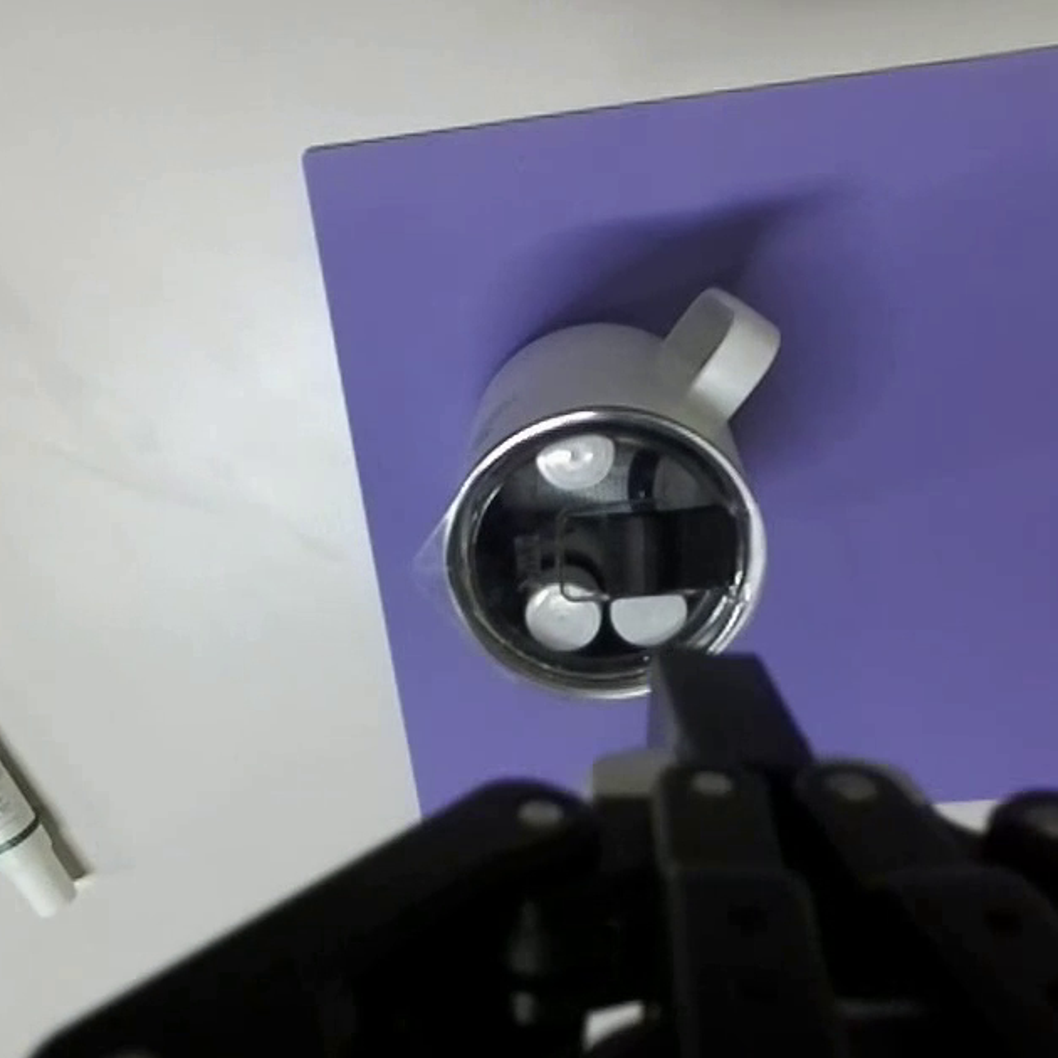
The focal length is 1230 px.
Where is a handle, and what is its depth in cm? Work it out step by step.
Location: (721, 343)
Opposite edges: (687, 393), (751, 307)
Span in the image = √((751 - 687)² + (393 - 307)²) = 107 px
True span ≈ 2.8 cm
Depth = focal length · true span / span in the image = 1230 · 2.8 / 107 = 32.2 cm
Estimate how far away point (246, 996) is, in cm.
9.3
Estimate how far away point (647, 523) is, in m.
0.323
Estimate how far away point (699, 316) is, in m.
0.355
